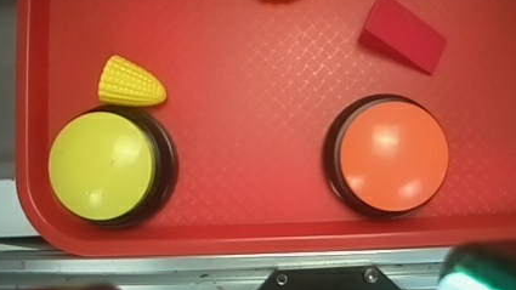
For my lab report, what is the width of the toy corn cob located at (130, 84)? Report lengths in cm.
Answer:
3 centimetres
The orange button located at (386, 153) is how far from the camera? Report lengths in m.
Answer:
0.28 metres
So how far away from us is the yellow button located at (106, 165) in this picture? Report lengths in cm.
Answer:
26 centimetres
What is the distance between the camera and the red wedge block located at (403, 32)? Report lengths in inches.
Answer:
11 inches
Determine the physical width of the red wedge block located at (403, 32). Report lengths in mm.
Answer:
35 millimetres
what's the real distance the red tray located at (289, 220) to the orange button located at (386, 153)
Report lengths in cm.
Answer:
9 centimetres
